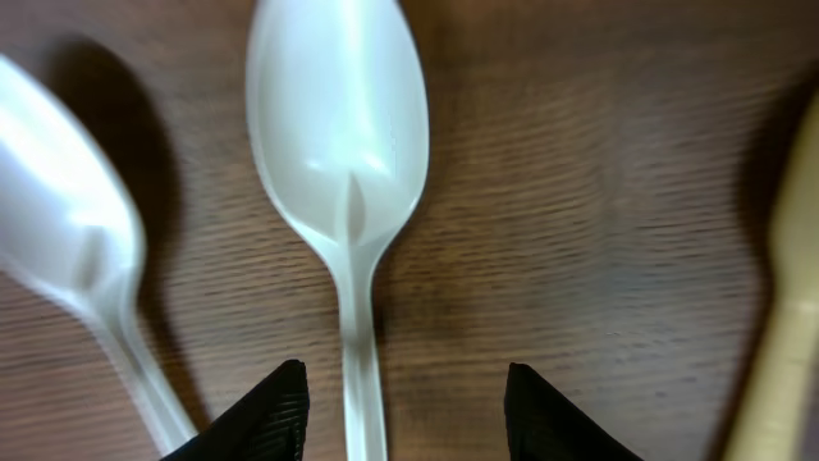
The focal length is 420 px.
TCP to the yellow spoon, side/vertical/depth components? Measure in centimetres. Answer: The yellow spoon is 10.1 cm to the right, 3.0 cm down and 1.0 cm forward.
